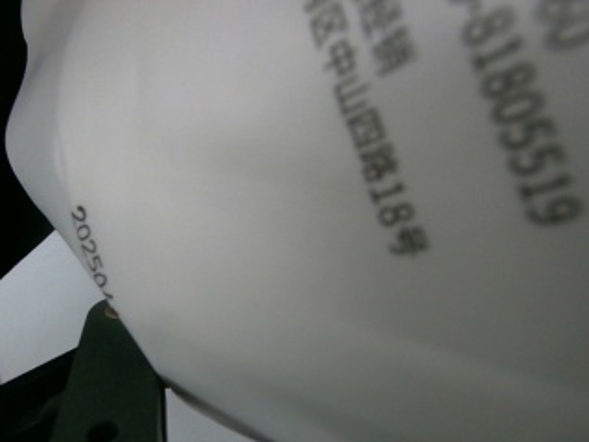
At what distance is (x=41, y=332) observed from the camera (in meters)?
0.26

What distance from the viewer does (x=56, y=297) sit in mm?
280

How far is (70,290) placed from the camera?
279 millimetres

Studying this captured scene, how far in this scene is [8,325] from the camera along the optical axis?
11.21 inches

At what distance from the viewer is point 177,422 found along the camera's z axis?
6.65 inches

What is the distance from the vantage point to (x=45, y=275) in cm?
31.1
